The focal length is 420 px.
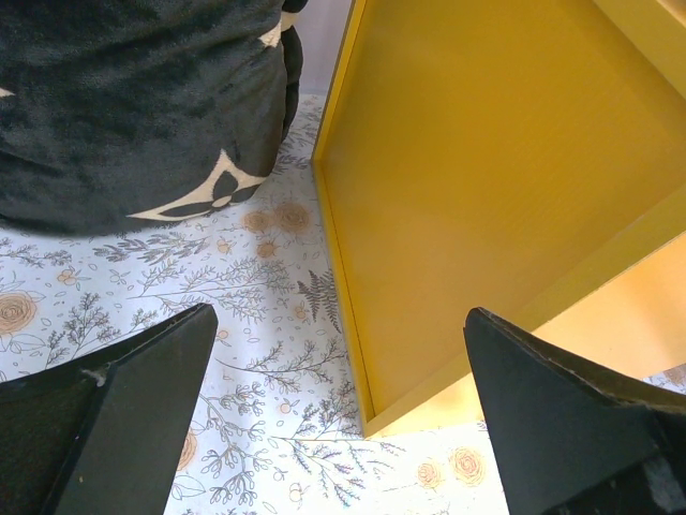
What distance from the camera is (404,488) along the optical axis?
14.09 inches

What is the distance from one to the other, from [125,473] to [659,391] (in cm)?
11.2

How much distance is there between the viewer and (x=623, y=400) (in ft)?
0.227

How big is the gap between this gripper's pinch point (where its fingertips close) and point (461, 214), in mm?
122

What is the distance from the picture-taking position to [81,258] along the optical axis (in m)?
0.394

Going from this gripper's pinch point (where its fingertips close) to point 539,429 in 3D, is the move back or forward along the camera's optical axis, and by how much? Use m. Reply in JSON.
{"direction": "back", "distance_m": 0.057}

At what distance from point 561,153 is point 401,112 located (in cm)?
17.0

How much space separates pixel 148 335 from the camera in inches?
4.42

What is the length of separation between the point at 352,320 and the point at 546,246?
26.2 centimetres

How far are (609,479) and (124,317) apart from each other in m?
0.392

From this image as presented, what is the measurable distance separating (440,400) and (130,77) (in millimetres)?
305

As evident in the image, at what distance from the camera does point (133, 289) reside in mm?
391

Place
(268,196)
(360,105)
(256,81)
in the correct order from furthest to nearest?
(268,196) → (360,105) → (256,81)

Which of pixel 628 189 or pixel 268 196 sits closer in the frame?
pixel 628 189

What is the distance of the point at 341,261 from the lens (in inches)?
17.78

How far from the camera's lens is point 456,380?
0.232 meters

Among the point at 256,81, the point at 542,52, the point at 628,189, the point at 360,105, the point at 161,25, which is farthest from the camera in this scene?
the point at 360,105

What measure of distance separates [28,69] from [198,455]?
298 millimetres

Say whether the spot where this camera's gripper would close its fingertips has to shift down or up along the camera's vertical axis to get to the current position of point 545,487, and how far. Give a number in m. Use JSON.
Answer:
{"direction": "down", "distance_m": 0.030}

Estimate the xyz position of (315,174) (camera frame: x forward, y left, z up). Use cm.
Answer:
(52.6, 3.8, 11.2)

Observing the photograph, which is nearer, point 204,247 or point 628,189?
point 628,189

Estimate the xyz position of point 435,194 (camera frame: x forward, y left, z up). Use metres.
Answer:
(0.266, -0.057, 0.044)

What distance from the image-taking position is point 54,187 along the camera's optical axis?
341 millimetres

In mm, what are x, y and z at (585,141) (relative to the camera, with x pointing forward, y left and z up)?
(155, -90, 46)

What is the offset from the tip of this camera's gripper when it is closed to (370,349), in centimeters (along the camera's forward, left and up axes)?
(22.9, -2.6, -5.9)

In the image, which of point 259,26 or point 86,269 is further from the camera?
point 86,269

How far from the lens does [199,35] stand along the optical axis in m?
0.294
